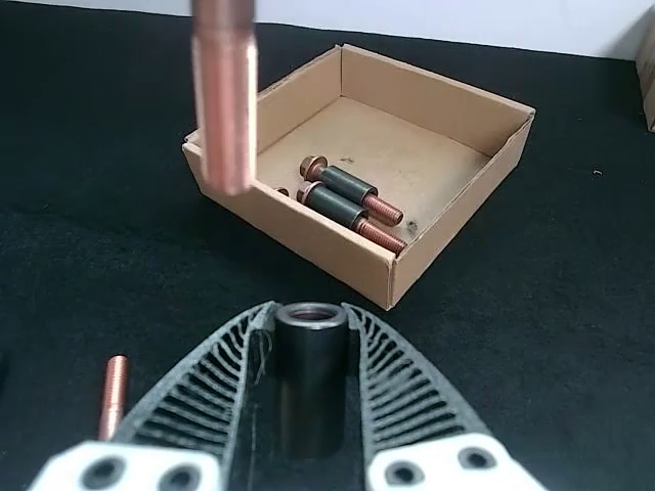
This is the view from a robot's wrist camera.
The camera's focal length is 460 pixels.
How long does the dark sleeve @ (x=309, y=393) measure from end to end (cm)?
Looks like 4.0 centimeters.
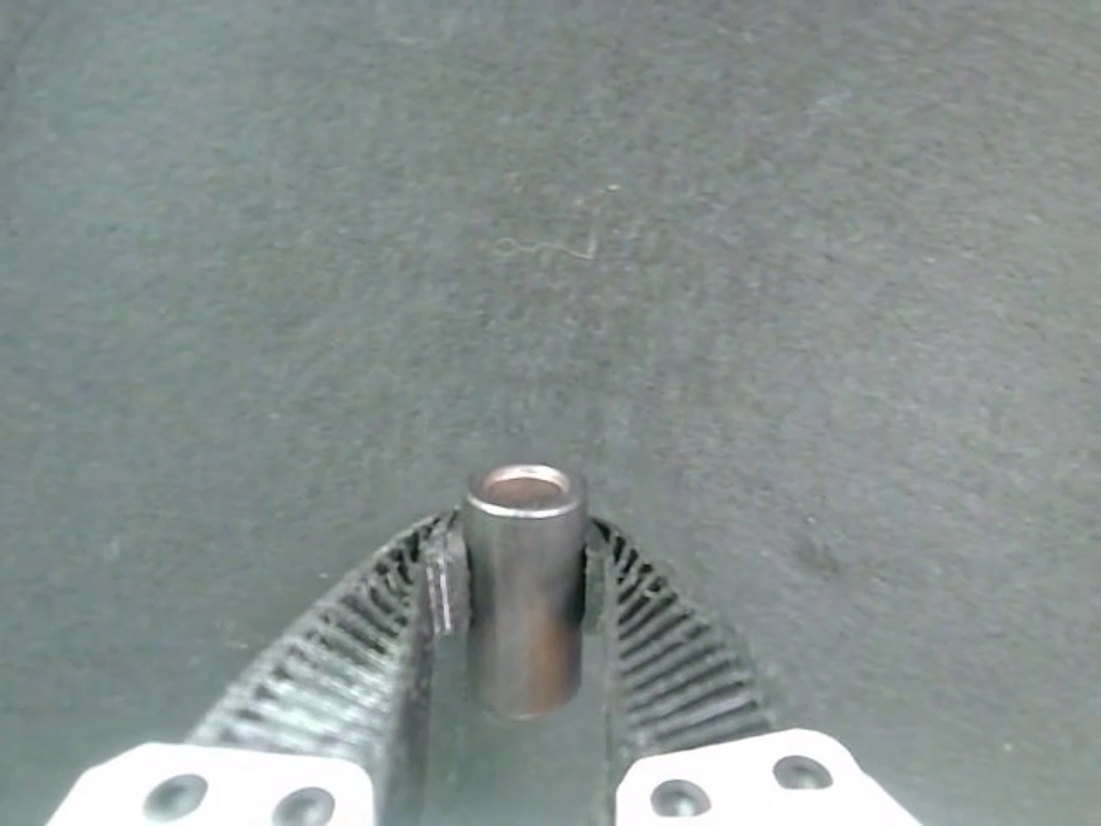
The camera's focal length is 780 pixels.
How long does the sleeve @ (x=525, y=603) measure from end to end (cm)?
Looks like 3.9 centimeters.
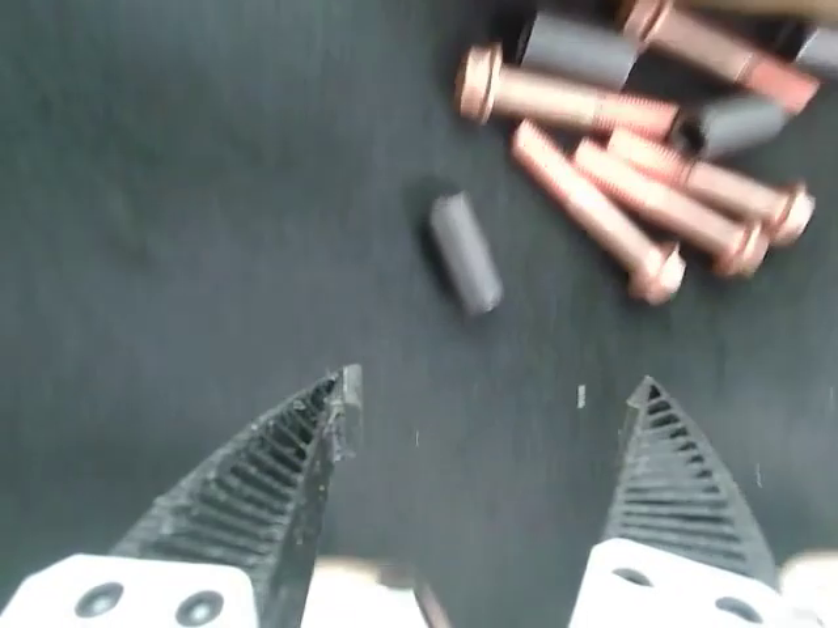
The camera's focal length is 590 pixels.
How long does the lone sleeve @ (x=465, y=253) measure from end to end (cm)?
Looks like 4.1 centimeters.
